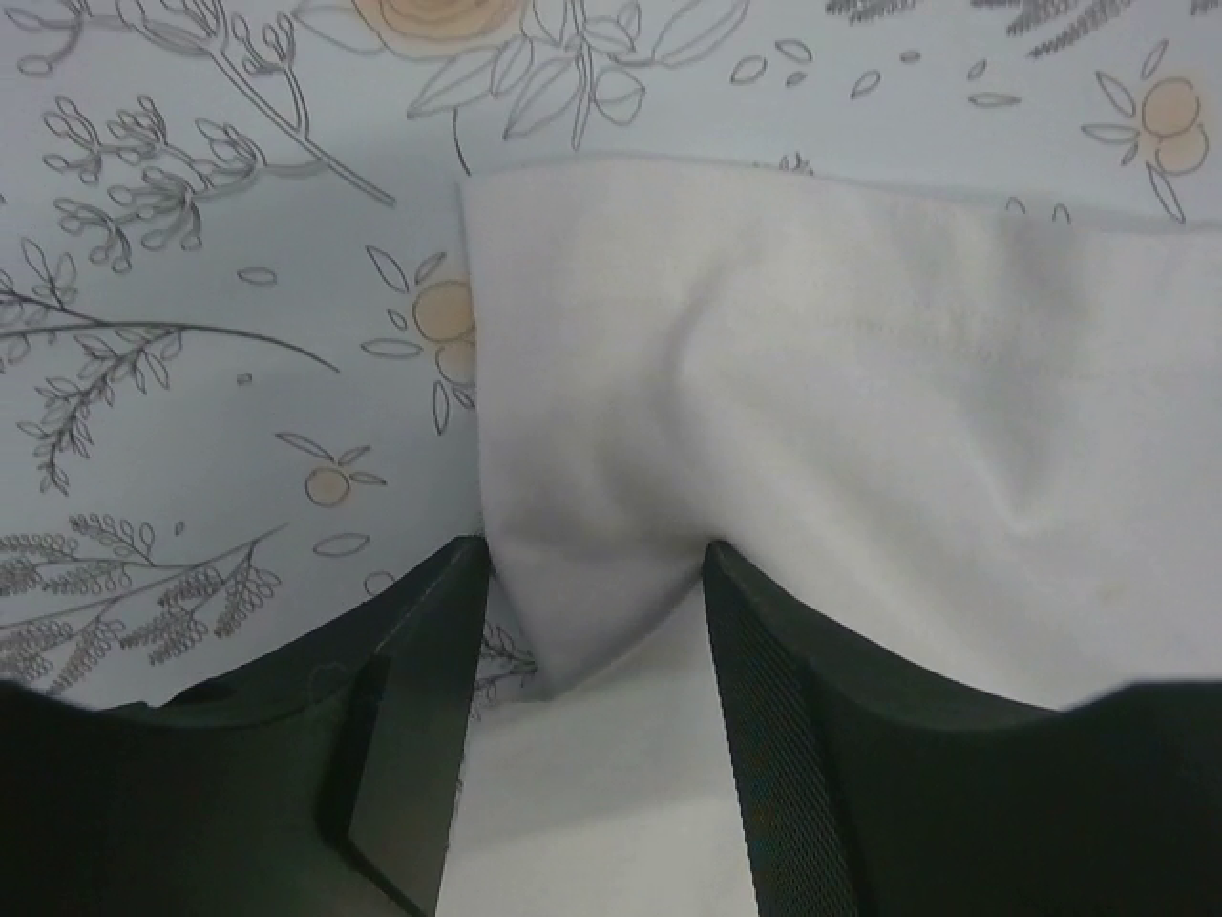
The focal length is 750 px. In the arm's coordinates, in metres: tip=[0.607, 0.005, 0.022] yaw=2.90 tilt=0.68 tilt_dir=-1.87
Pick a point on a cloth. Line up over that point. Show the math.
Cloth: at (940, 411)
Where the gripper would land: (588, 552)
Error right in the image ≈ 0.069 m
Error up in the image ≈ 0.028 m
Image right, in the arm's axes = (cos(yaw), sin(yaw)) = (cos(2.90), sin(2.90)) = (-0.971, 0.239)
Image up, in the arm's axes = (-sin(yaw), cos(yaw)) = (-0.239, -0.971)
Move = error right * image right + error up * image up = 0.069 * (-0.971, 0.239) + 0.028 * (-0.239, -0.971) = (-0.074, -0.011) m
Target = tip + move = (0.607, 0.005) + (-0.074, -0.011) = (0.533, -0.006) m
Length of the move = sqrt((-0.074)^2 + (-0.011)^2) = 0.075 m
Already lined up (within 0.02 m)? 0.075 >= 0.02, so no
